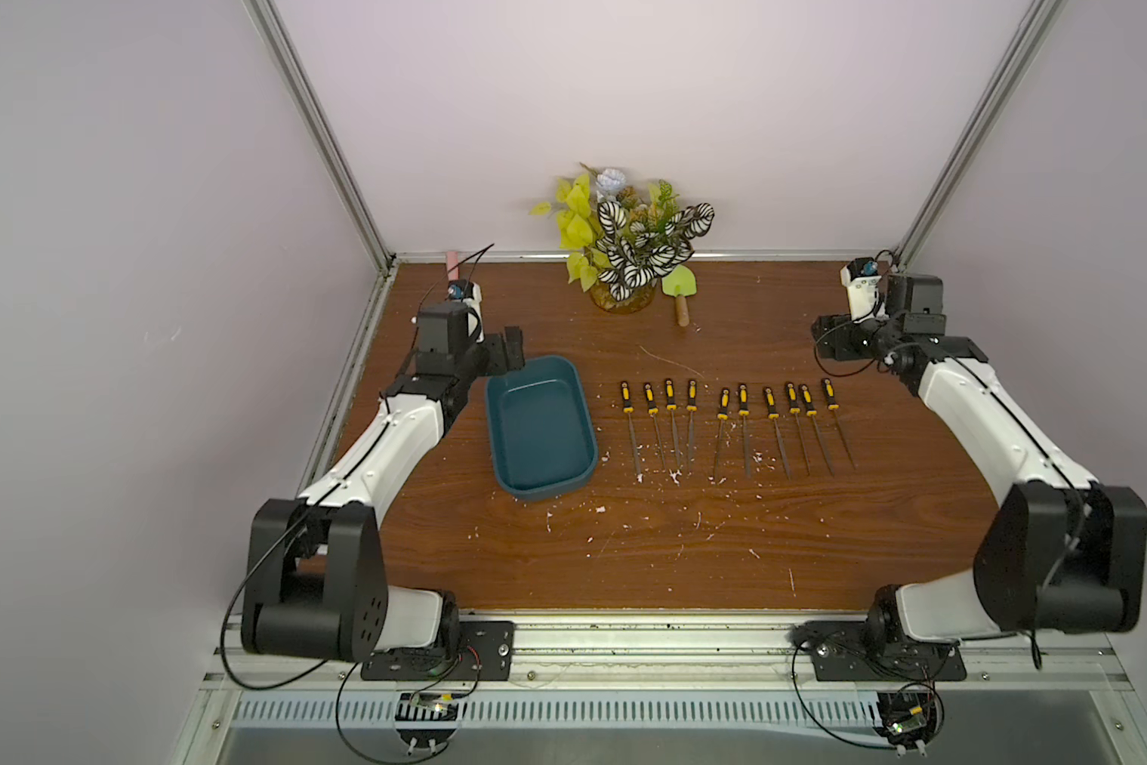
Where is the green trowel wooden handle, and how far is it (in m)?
(682, 285), 1.193 m
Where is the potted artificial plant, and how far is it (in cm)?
(618, 241), 90.1 cm
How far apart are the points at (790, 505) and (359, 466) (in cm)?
67.1
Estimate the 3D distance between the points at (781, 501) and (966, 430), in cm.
40.4
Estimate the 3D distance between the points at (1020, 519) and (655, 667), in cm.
51.7
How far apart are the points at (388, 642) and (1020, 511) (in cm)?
58.0
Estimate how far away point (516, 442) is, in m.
0.956
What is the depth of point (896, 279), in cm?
69.2
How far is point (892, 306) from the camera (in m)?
0.699
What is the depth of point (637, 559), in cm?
83.4
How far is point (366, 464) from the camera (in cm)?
50.3
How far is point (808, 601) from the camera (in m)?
0.799
